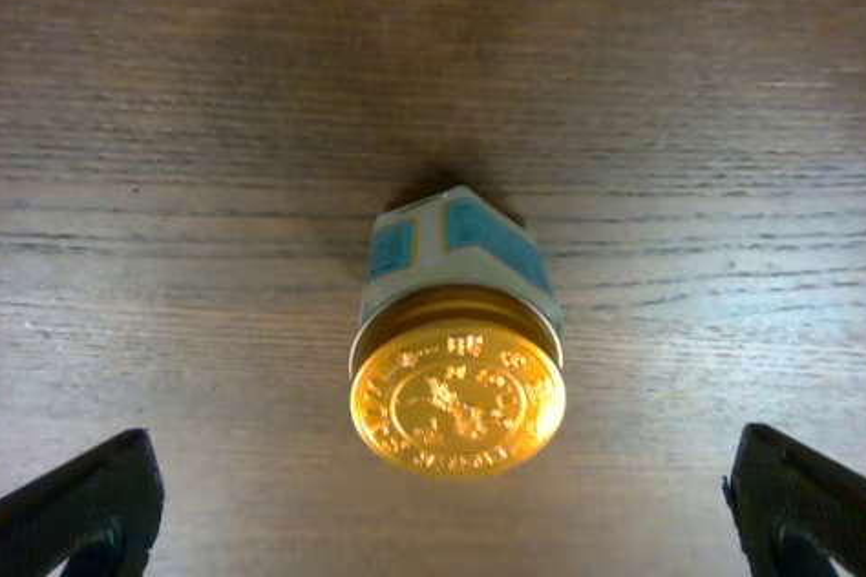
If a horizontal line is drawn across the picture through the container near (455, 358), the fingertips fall below it.
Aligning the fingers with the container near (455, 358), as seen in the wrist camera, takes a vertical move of 1.2 cm up.
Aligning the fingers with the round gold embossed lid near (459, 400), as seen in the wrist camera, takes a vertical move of 0.2 cm up.
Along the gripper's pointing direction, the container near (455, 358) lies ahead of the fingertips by 1.1 cm.
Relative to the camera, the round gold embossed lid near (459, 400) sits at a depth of 10.5 cm.
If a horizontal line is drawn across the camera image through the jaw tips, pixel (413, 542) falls below it.
